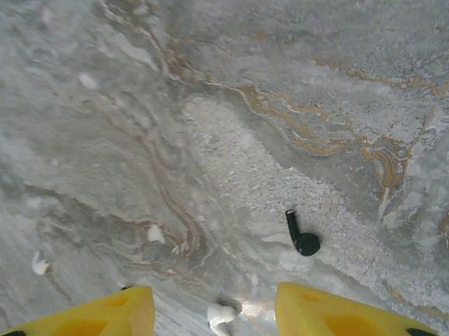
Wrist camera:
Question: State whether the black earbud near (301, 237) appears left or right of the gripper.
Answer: right

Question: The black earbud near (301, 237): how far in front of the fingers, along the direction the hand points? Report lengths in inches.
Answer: 3.8 in

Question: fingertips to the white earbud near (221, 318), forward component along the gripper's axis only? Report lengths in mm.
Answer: 99 mm

